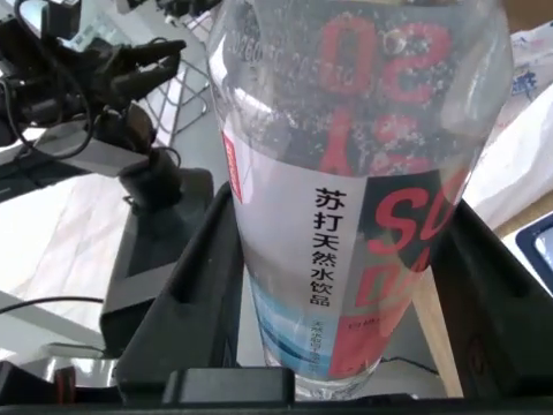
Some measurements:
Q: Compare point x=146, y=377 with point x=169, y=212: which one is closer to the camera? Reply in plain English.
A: Checking point x=146, y=377 against point x=169, y=212, the one with less depth is point x=146, y=377.
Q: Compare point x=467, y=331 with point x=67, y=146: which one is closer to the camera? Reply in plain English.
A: Checking point x=467, y=331 against point x=67, y=146, the one with less depth is point x=467, y=331.
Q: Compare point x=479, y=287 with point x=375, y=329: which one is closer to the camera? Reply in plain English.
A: Checking point x=479, y=287 against point x=375, y=329, the one with less depth is point x=479, y=287.
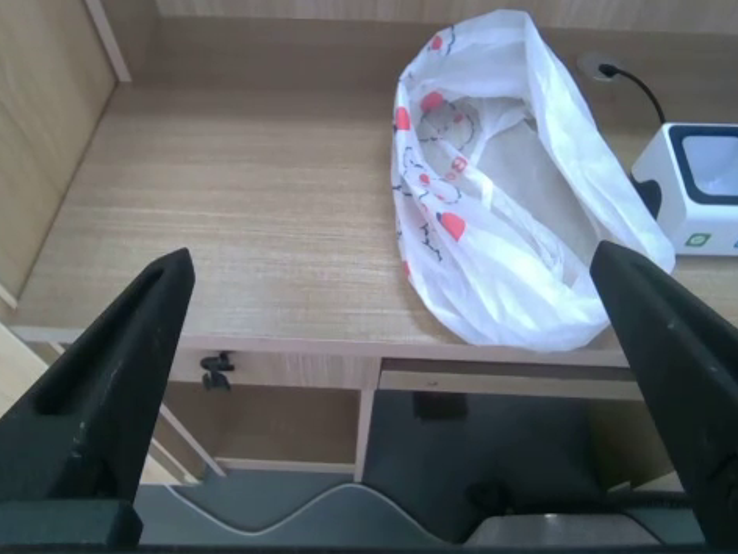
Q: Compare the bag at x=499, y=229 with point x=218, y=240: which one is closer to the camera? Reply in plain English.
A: Checking the bag at x=499, y=229 against point x=218, y=240, the one with less depth is the bag at x=499, y=229.
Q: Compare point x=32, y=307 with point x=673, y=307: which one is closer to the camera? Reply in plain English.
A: Checking point x=32, y=307 against point x=673, y=307, the one with less depth is point x=673, y=307.
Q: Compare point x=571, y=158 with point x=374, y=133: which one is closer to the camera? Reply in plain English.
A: Checking point x=571, y=158 against point x=374, y=133, the one with less depth is point x=571, y=158.
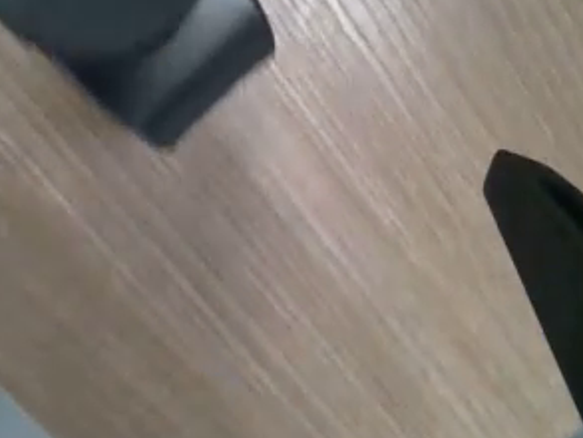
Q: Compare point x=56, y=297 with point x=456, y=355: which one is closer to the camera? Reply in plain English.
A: Checking point x=56, y=297 against point x=456, y=355, the one with less depth is point x=56, y=297.
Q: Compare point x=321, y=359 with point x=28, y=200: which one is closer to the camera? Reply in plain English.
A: Checking point x=321, y=359 against point x=28, y=200, the one with less depth is point x=28, y=200.
